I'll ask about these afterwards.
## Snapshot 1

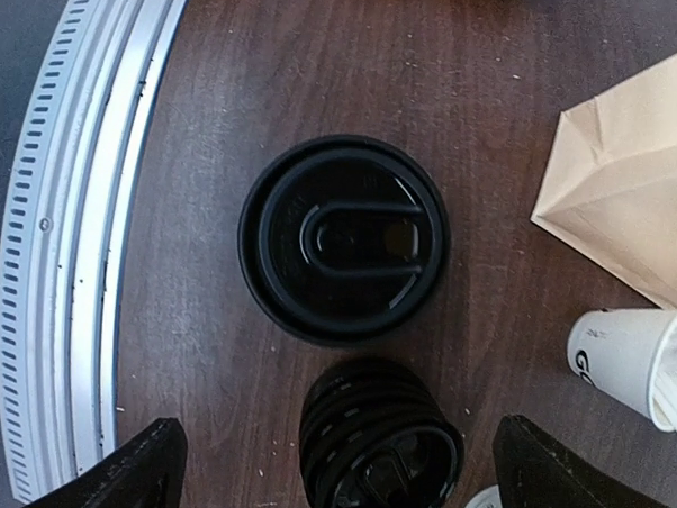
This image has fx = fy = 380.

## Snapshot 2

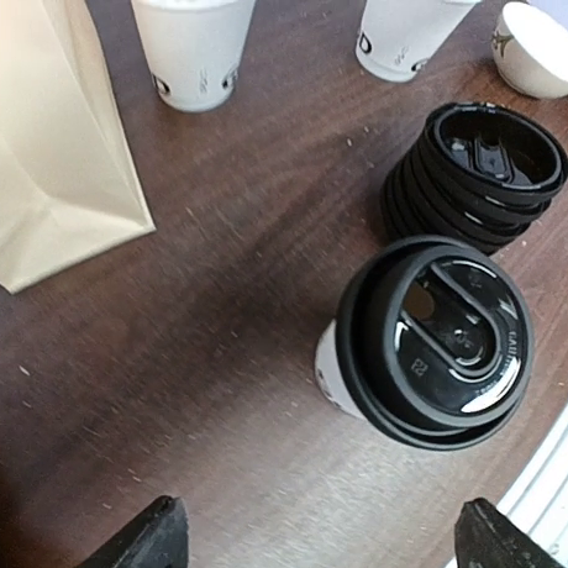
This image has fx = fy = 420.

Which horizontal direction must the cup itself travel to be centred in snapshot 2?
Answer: Right
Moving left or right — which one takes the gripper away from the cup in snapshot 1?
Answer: Left
